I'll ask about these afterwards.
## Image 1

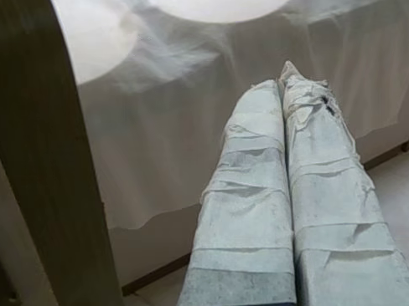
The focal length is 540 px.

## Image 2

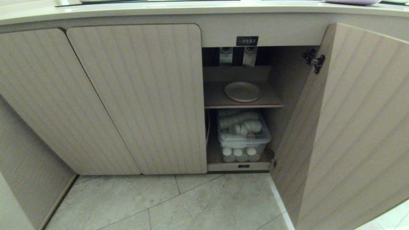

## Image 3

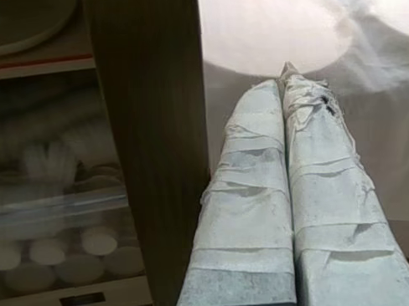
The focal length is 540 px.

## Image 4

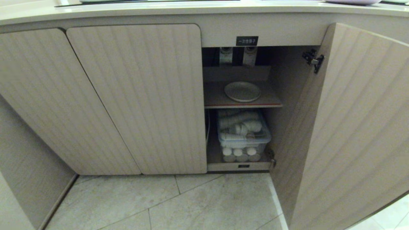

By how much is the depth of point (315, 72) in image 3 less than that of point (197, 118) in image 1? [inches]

4.0 inches

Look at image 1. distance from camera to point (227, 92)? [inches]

30.3 inches

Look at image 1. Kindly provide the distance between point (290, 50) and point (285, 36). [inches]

1.0 inches

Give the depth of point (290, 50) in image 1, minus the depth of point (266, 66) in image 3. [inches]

4.7 inches

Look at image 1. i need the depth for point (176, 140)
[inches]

30.4 inches

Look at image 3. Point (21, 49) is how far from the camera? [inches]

27.6 inches

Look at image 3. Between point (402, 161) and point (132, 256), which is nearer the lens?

point (402, 161)

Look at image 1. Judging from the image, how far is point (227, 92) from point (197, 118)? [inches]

2.3 inches

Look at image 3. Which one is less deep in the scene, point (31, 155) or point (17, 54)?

point (17, 54)

